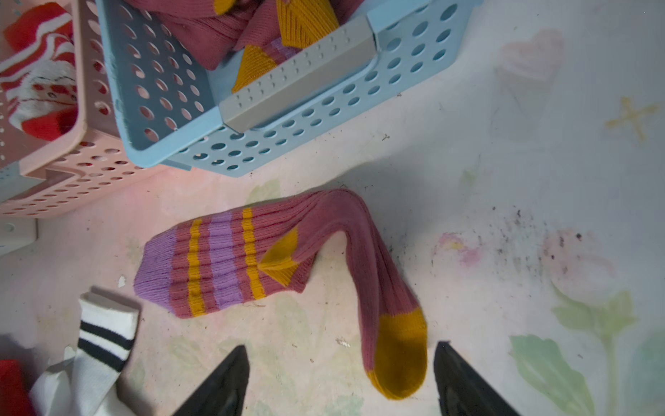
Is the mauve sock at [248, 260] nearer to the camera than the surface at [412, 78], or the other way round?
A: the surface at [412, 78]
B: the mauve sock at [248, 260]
A
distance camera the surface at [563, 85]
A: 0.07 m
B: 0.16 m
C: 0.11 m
B
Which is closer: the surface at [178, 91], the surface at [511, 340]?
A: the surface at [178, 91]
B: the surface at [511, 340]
B
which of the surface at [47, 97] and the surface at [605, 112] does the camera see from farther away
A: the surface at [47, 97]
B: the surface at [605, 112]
A
